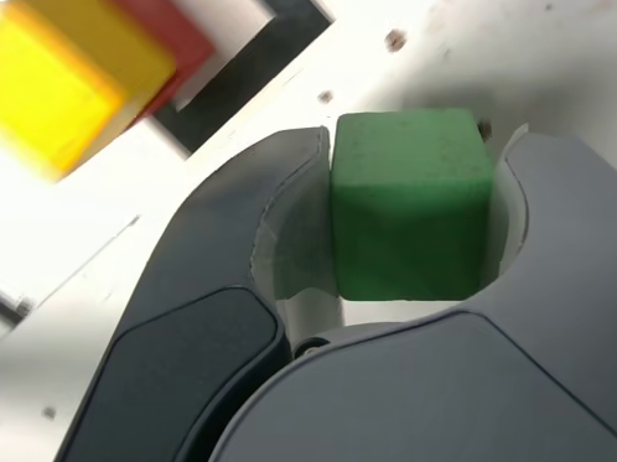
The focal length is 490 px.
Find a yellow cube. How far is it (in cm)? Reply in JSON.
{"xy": [63, 71], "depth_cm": 13.9}
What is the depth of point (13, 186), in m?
0.258
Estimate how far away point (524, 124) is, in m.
0.209
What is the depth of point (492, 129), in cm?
21.2
